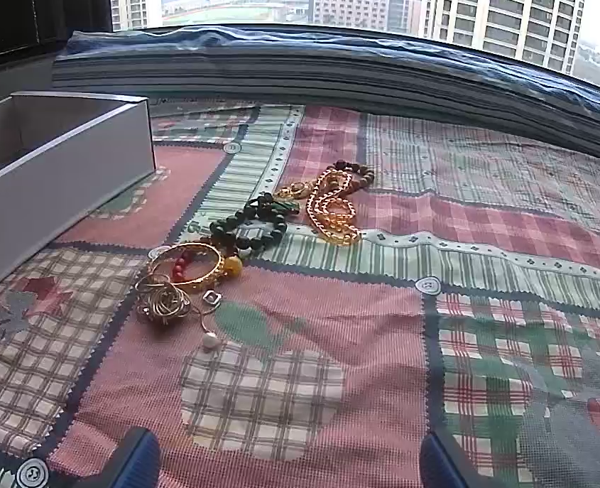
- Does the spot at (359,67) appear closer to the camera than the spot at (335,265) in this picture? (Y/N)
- N.
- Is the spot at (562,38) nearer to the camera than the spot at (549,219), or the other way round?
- The spot at (549,219).
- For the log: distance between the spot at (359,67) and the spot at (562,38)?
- 498 mm.
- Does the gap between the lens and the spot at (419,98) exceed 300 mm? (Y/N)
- Y.
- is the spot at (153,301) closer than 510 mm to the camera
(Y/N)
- Y.
